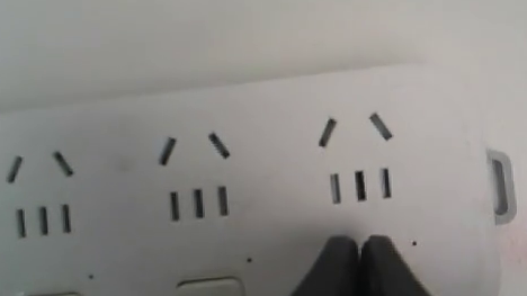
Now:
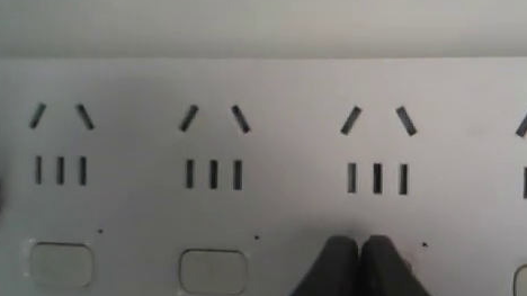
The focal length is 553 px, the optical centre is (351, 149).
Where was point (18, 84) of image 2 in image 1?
out of view
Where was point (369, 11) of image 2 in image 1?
[54, 65]
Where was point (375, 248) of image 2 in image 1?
on the gripper
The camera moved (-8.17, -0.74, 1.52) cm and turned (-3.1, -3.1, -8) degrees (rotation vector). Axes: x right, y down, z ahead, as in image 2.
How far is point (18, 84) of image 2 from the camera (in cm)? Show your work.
In image 1: out of view, so can't triangulate
Depth ≈ 15.0 cm
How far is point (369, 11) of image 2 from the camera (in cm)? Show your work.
In image 1: (54, 65)
Lens distortion: small
With the camera's turn undone = (54, 65) rotated by (3.1, 3.1, 8) degrees = (105, -1)
Shift in x = 105 − 369 = -264 px
Pixels from centre = 105 − 351 = -246 px
Depth = (focal length × move right − pixels from centre × move ahead) / shift = (553 × (-8.17) − (-246) × 1.52) / (-264) = (-4518.01 − (-373.92)) / (-264) = -4144.09 / (-264) = 15.7 cm
